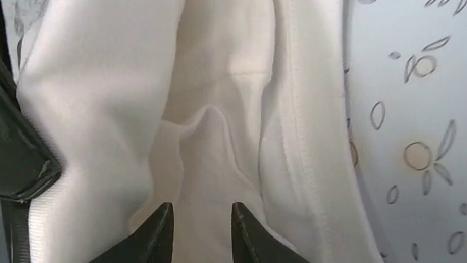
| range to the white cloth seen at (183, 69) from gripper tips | 0.06 metres |
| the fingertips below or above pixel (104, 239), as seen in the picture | above |
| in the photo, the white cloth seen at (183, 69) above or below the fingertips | above |
